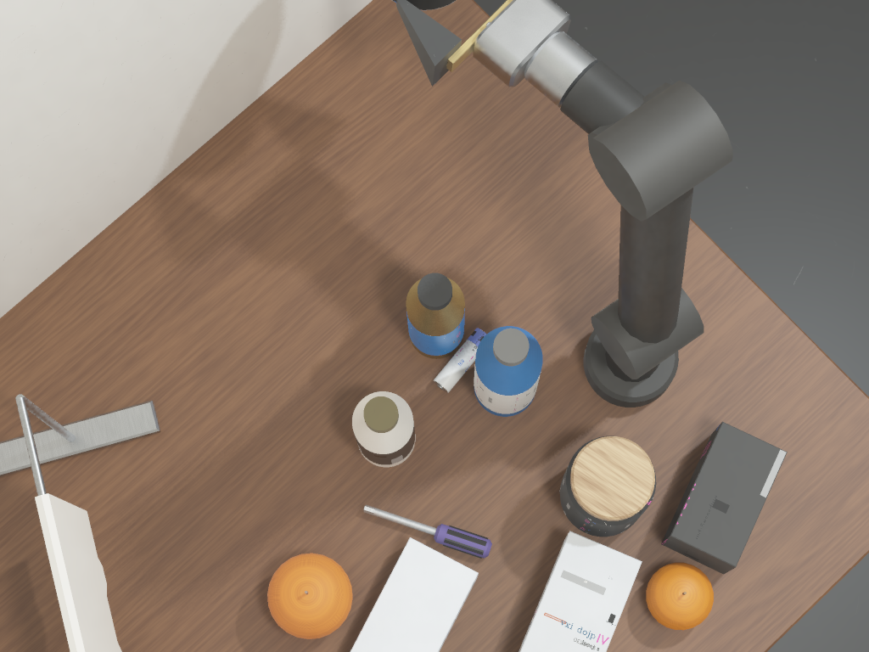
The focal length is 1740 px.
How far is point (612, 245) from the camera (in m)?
1.660
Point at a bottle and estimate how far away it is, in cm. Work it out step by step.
Location: (507, 370)
Endpoints: (475, 365), (539, 377)
Apparent size = sqrt((539 - 475)^2 + (377 - 365)^2) = 65 px
True size: about 5.6 cm
Distance from the camera = focal length * true size / apparent size = 1740 * 5.6 / 65 = 149.9 cm
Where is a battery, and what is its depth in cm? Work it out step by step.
Location: (459, 362)
Endpoints: (439, 388), (484, 333)
Apparent size = sqrt((484 - 439)^2 + (388 - 333)^2) = 71 px
True size: about 6.7 cm
Distance from the camera = focal length * true size / apparent size = 1740 * 6.7 / 71 = 164.2 cm
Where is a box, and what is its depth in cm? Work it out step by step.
Location: (724, 498)
Endpoints: (696, 560), (753, 435)
Apparent size = sqrt((753 - 696)^2 + (560 - 435)^2) = 137 px
True size: about 12.3 cm
Distance from the camera = focal length * true size / apparent size = 1740 * 12.3 / 137 = 156.2 cm
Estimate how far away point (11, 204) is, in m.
1.468
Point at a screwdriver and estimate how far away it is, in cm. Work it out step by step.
Location: (442, 534)
Endpoints: (364, 508), (489, 549)
Apparent size = sqrt((489 - 364)^2 + (549 - 508)^2) = 132 px
True size: about 12.1 cm
Distance from the camera = focal length * true size / apparent size = 1740 * 12.1 / 132 = 159.5 cm
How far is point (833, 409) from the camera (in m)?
1.622
